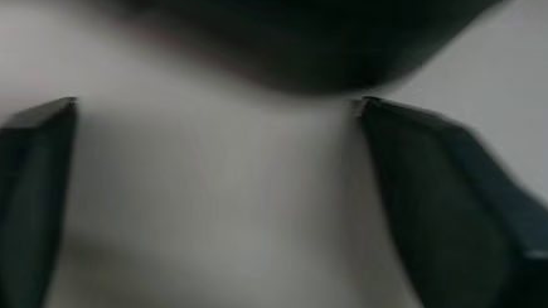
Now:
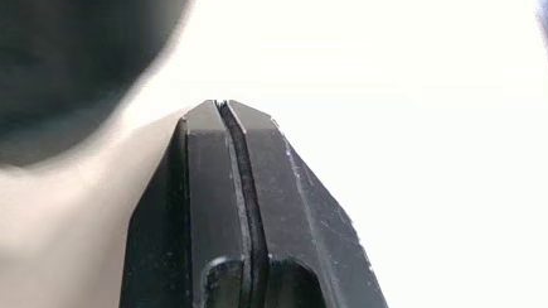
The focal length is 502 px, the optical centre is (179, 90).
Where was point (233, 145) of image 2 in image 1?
moved
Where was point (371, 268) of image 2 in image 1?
out of view
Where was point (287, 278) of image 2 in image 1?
on the gripper
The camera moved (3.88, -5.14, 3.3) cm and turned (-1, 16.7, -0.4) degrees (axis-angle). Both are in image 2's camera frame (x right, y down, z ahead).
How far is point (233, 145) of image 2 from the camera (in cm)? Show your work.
In image 1: it moved, so can't triangulate
Depth ≈ 7.7 cm
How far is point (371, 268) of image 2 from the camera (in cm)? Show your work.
In image 1: out of view, so can't triangulate
Depth ≈ 6.1 cm
